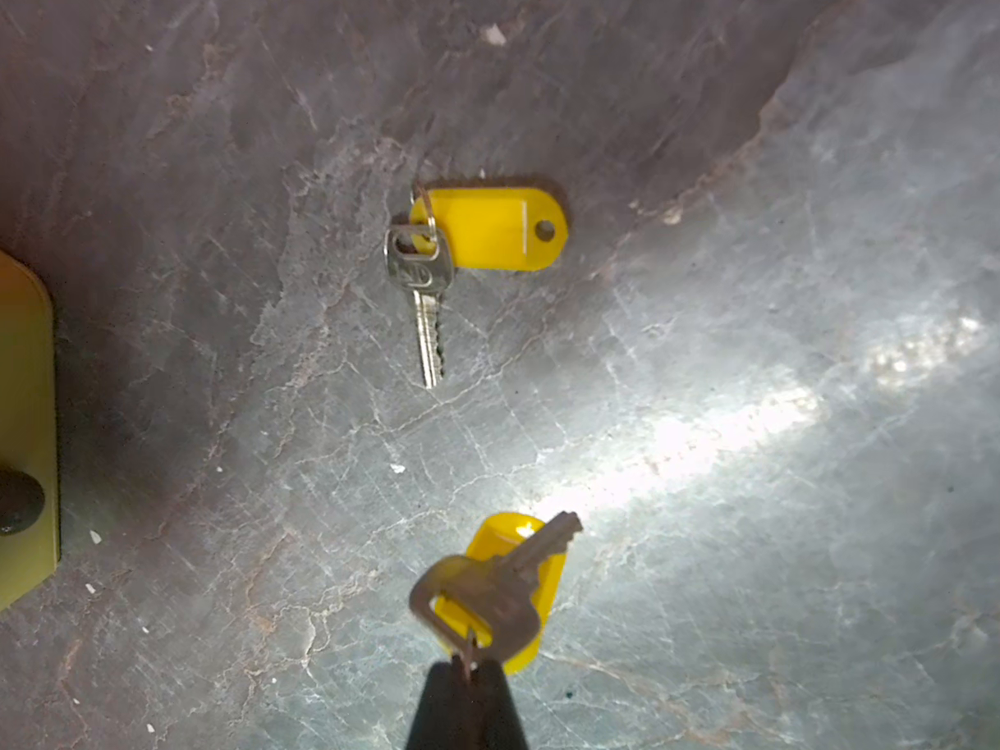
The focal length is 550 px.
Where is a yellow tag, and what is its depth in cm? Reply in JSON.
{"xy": [502, 225], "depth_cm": 16.1}
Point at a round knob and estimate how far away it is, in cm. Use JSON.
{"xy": [5, 502], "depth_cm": 25.7}
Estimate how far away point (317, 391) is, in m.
0.21
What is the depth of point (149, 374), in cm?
24.7
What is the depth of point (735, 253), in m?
0.14
